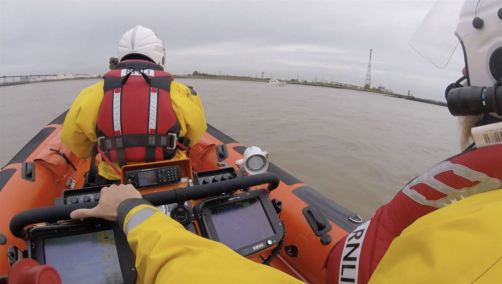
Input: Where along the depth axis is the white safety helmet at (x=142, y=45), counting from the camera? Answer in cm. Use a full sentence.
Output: Along the camera's viewing axis, the white safety helmet at (x=142, y=45) is 165 centimetres out.
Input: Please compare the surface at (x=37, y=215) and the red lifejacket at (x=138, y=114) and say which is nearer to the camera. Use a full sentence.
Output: Of the red lifejacket at (x=138, y=114) and the surface at (x=37, y=215), the one nearer the lens is the surface at (x=37, y=215).
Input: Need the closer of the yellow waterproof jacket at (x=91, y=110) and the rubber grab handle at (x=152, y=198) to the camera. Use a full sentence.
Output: Depth-wise, of the yellow waterproof jacket at (x=91, y=110) and the rubber grab handle at (x=152, y=198), the nearer is the rubber grab handle.
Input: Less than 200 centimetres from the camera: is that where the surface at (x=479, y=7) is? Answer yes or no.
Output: yes
